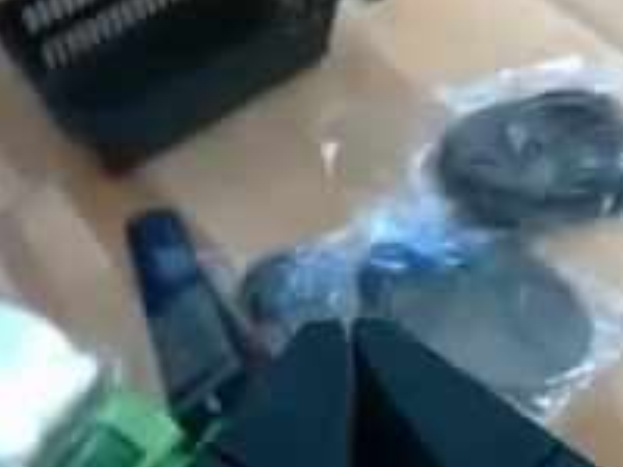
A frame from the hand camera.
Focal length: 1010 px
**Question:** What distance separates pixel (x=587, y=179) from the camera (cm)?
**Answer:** Roughly 45.6 cm from the viewpoint.

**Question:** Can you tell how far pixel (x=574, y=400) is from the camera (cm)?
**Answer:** 40.5 cm.

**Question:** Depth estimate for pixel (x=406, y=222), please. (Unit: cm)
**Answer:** It's about 45.7 cm away.

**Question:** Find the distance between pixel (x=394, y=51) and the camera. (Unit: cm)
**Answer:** 52.9 cm, roughly.

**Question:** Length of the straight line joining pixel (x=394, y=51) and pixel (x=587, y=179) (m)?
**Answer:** Around 0.129 m, point to point.

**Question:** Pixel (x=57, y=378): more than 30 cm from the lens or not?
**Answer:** yes

